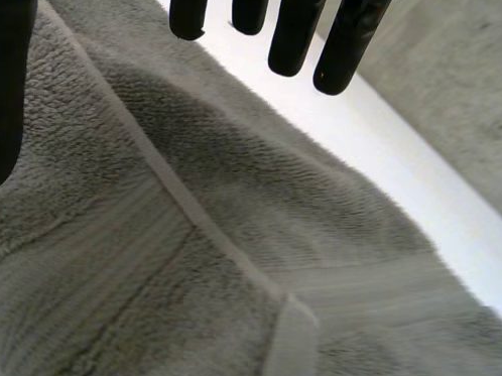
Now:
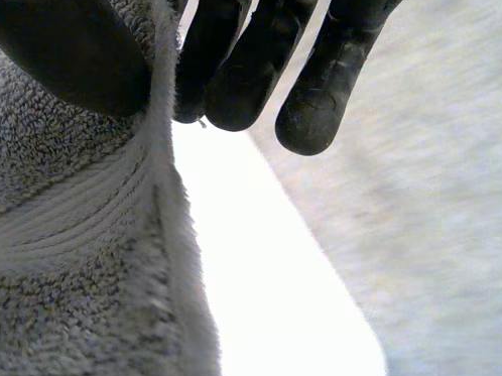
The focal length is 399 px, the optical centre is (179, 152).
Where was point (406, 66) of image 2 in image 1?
out of view
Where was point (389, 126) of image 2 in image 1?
out of view
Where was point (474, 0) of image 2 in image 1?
out of view
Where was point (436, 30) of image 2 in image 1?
out of view
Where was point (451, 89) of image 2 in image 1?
out of view
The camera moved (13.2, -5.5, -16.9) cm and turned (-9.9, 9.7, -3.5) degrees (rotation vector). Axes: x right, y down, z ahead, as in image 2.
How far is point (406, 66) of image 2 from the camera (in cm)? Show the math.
Match in image 1: out of view, so can't triangulate
Depth ≈ 60.1 cm
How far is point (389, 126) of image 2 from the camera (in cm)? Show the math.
Match in image 1: out of view, so can't triangulate
Depth ≈ 62.8 cm
